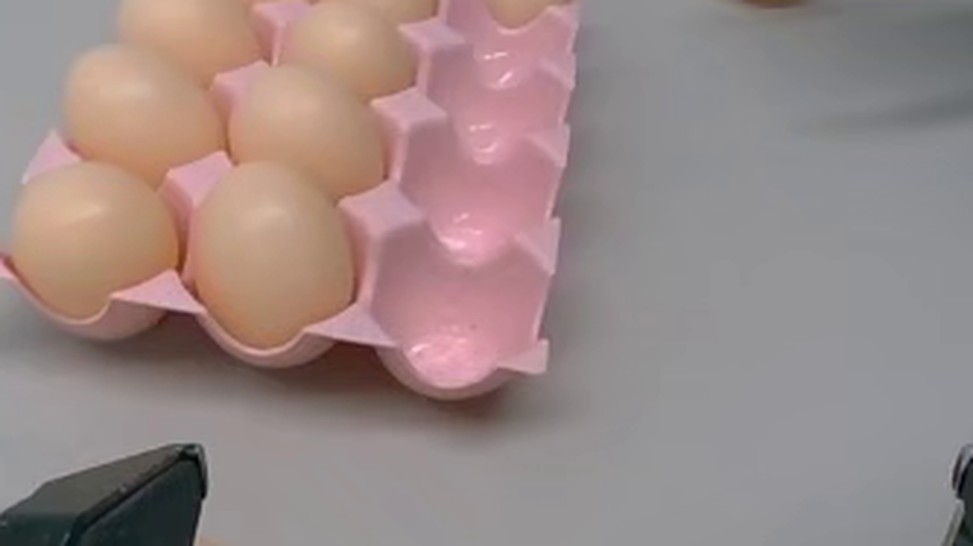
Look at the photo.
Could you estimate how far the egg at (270,243) is from the camera (metres)? Reply in plain English.
It's about 0.260 metres away.
Before the grasp: does the egg at (270,243) fit within a 0.089 metres grip aperture?
Yes.
